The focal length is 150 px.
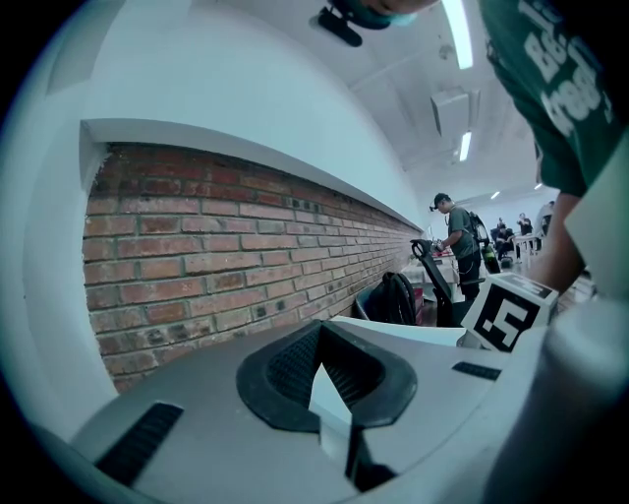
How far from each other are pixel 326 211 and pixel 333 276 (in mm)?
355

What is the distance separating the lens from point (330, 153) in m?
0.653

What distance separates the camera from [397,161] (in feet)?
8.019

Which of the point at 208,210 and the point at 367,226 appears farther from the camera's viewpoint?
the point at 367,226

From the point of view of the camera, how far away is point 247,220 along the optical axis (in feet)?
1.577

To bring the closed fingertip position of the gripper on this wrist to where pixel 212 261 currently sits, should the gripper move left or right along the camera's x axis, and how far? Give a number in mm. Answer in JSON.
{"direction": "left", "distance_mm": 314}

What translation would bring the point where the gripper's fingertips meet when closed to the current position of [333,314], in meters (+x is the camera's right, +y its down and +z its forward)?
(0.077, 0.270, 0.608)

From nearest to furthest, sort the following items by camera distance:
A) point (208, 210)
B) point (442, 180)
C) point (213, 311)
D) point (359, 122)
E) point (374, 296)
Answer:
point (213, 311), point (208, 210), point (374, 296), point (359, 122), point (442, 180)

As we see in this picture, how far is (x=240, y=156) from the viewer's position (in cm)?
41.5

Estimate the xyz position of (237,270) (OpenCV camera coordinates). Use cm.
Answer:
(-25.1, 6.1, 43.4)

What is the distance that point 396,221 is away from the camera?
1.931 metres

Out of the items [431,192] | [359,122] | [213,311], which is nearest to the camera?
[213,311]

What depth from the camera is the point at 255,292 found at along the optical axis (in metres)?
0.463

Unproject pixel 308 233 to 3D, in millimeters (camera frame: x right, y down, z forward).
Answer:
(-40, -78, 677)

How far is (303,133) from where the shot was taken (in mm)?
525

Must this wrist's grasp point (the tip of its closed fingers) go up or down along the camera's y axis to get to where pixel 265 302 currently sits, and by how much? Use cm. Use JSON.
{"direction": "down", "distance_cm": 12.6}

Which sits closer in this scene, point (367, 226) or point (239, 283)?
point (239, 283)

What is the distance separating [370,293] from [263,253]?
68.8cm

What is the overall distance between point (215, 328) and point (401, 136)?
360.2cm

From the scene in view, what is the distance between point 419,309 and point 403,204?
1346 mm

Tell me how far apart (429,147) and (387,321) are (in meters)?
3.750

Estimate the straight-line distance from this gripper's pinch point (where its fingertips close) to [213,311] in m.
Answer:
0.414

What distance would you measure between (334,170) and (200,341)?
82.6 cm

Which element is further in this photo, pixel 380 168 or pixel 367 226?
pixel 380 168

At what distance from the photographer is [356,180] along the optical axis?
80.4cm

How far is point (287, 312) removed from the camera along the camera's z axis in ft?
1.758

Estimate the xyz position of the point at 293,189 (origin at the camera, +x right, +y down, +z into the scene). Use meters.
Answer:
(-0.108, -0.282, 0.649)
